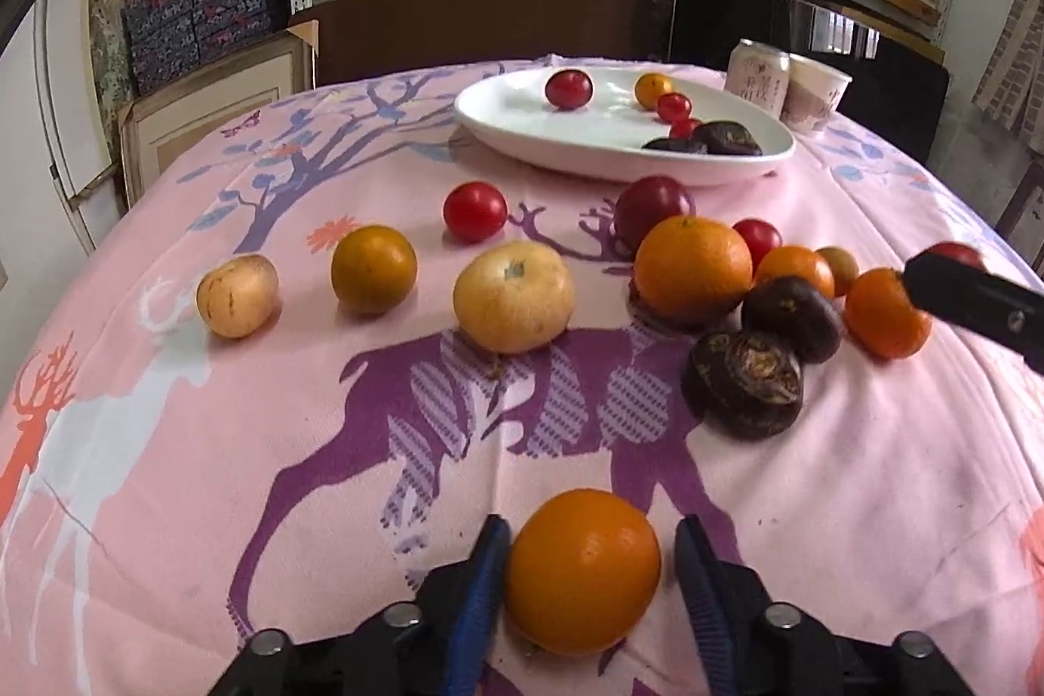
Query: Quick check: width of the orange? (in cm) Leave out the unit.
Result: 3.6
Query: Please tell me the depth of the orange as seen from the camera. (in cm) Leave out the unit.
Result: 9.8
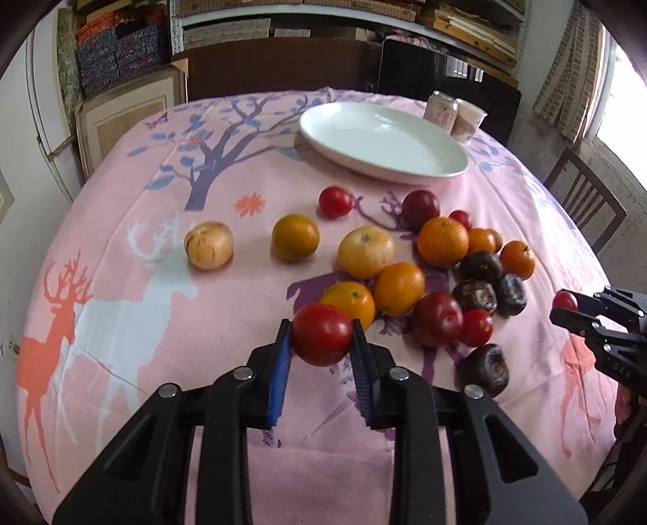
Query: Quick check: width of the red tomato? (in cm) Leave out the unit.
Result: 2.7
Query: Please tell me the depth of the red tomato as seen from the camera. (in cm) Leave out the unit.
Result: 10.7
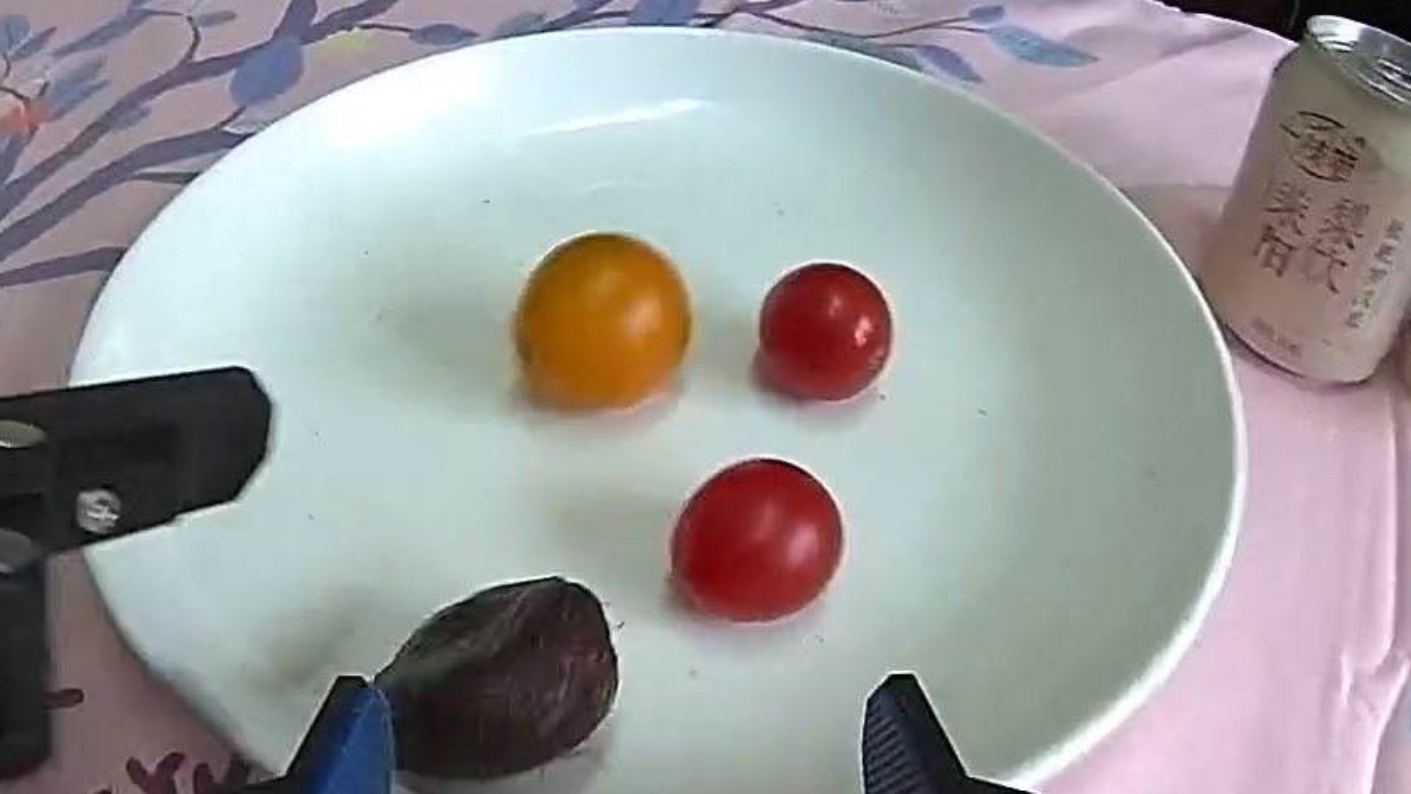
Query: Quick check: width of the orange tomato? (in cm) Leave out the unit.
Result: 3.8
Query: Please tell me the depth of the orange tomato as seen from the camera. (in cm) Leave out the unit.
Result: 21.3
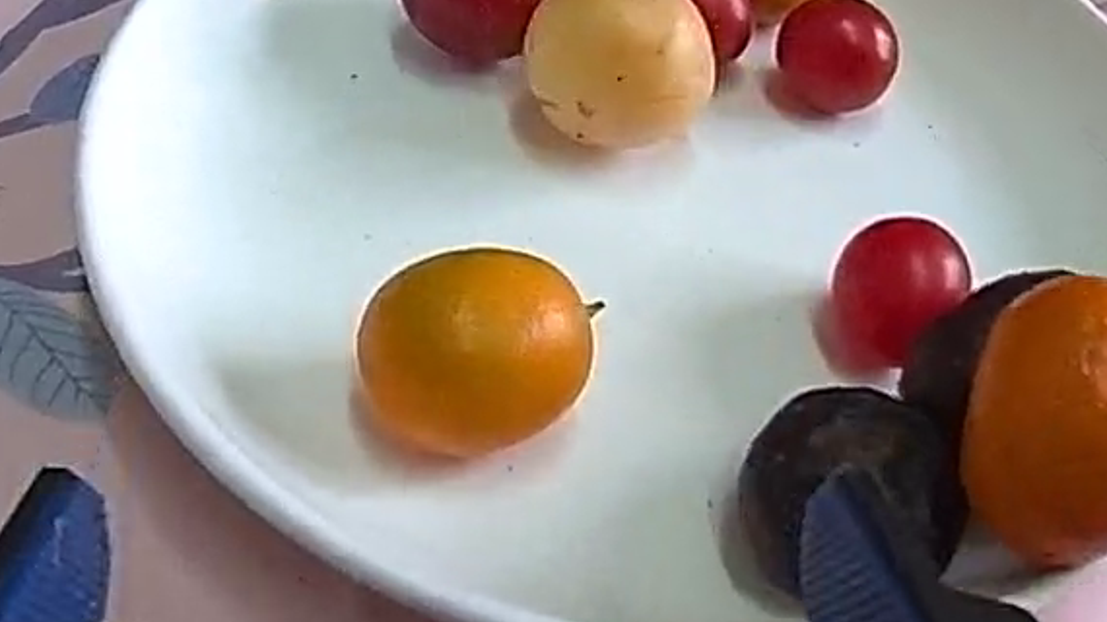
Query: Quick check: width of the kumquat? (in cm) Leave out the unit.
Result: 4.2
Query: Please tell me the depth of the white plate as seen from the camera. (in cm) Leave out the unit.
Result: 26.8
